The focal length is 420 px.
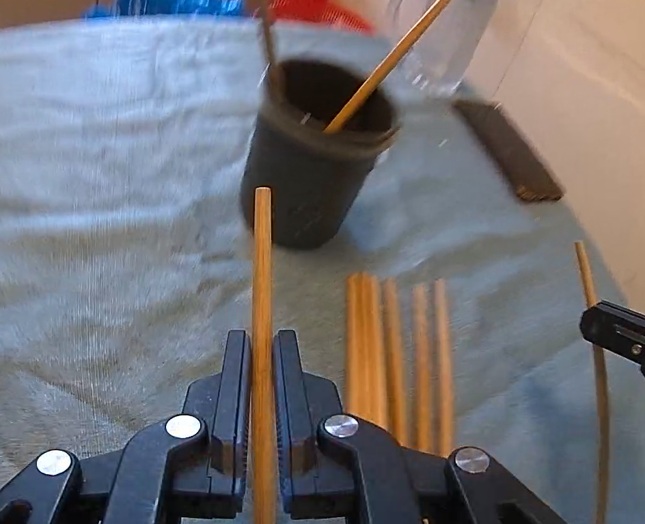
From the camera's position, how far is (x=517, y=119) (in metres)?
0.615

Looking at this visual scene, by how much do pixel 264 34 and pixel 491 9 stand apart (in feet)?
1.201

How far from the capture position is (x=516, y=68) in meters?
0.588

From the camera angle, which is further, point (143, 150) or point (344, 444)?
point (143, 150)

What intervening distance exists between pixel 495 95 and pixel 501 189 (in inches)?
13.71

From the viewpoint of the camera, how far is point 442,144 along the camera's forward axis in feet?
1.353

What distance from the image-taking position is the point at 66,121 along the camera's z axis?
0.289 m

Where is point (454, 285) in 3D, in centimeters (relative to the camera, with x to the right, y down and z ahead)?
(9.8, 1.8, 30.1)

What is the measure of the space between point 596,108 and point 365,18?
69.5 cm

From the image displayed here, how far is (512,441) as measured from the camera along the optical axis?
9.36 inches

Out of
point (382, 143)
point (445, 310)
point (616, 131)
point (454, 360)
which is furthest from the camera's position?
point (616, 131)

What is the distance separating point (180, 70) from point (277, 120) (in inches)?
9.16

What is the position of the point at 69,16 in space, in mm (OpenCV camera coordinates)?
(-801, -800, 1011)

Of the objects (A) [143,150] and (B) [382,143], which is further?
(A) [143,150]

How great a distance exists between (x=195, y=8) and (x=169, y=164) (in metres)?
0.543

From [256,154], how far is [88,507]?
0.211 meters

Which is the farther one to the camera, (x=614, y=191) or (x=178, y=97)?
(x=614, y=191)

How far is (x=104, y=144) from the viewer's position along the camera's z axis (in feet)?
0.934

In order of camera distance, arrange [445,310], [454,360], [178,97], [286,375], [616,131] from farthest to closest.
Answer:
1. [616,131]
2. [178,97]
3. [445,310]
4. [454,360]
5. [286,375]

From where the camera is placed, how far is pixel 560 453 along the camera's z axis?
0.240 m

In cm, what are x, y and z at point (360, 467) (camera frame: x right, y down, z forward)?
(0.8, 3.8, 7.1)

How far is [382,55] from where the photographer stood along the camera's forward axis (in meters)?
0.511

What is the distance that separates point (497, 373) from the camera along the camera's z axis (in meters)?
0.266
